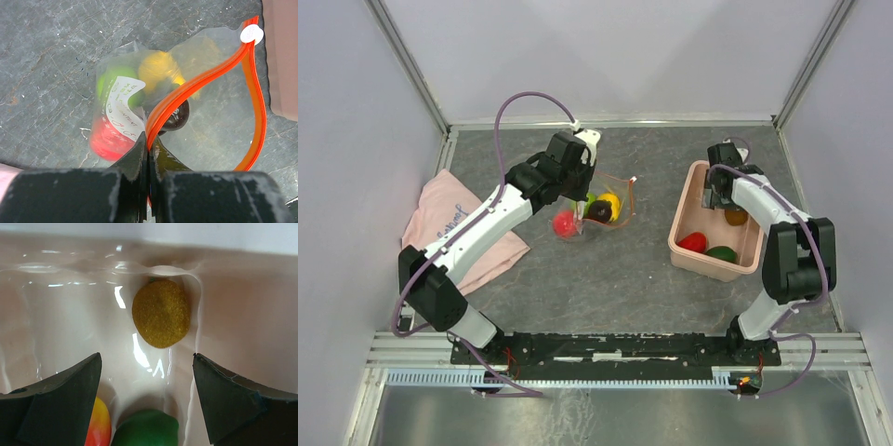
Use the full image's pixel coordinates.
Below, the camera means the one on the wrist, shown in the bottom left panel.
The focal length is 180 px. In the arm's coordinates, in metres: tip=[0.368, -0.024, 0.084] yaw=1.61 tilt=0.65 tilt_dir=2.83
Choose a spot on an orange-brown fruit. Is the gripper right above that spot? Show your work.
Orange-brown fruit: pixel (161, 312)
Where the gripper would land: (131, 332)
Gap right in the image ≈ 0.021 m
Gap up in the image ≈ 0.030 m
Image right, in the arm's axes = (cos(yaw), sin(yaw)) = (cos(1.61), sin(1.61)) = (-0.039, 0.999)
Image up, in the arm's axes = (-sin(yaw), cos(yaw)) = (-0.999, -0.039)
Move = gap right × image right + gap up × image up = 0.021 × (-0.039, 0.999) + 0.030 × (-0.999, -0.039) = (-0.031, 0.020) m
New position = tip + move = (0.368, -0.024) + (-0.031, 0.020) = (0.337, -0.004) m
Length of the move = √((-0.031)² + 0.020²) = 0.037 m
Lined up (within 0.02 m)? 0.037 ≥ 0.02, so no
